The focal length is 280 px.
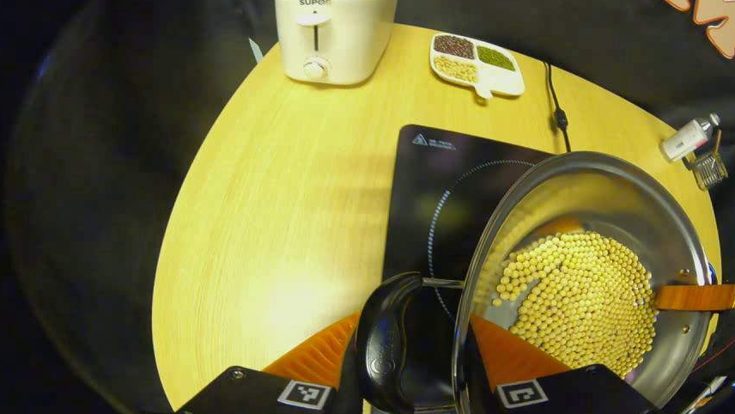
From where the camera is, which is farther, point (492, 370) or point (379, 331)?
point (379, 331)

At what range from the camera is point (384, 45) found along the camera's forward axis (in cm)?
34.1

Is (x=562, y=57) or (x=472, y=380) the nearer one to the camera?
(x=472, y=380)

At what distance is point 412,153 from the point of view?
243 mm

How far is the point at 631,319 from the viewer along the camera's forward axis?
0.144 meters

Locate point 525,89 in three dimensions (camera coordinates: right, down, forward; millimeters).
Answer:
(253, -223, 360)

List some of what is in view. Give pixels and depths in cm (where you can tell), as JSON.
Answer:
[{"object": "round wooden table", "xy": [276, 210], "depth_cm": 25.4}, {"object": "white toaster", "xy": [337, 21], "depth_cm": 23.1}, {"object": "steel pot", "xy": [593, 185], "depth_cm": 15.1}, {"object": "black induction cooktop", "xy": [440, 176], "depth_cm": 23.4}, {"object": "small white bottle", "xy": [689, 136]}]

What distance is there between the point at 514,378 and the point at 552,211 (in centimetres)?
15.2

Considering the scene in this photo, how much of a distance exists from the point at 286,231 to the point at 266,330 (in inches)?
4.10

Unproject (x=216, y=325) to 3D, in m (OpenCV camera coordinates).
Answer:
(-0.145, 0.123, 0.204)

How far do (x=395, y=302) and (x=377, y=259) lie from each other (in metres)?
0.128

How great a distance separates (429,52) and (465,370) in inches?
17.96

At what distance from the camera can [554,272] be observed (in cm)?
17.3

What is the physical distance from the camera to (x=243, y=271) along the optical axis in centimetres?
22.8

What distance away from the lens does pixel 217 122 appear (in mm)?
294

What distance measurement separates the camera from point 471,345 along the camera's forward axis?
0.314ft

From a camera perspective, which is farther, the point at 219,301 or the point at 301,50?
the point at 301,50

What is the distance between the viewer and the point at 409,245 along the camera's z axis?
0.211 metres
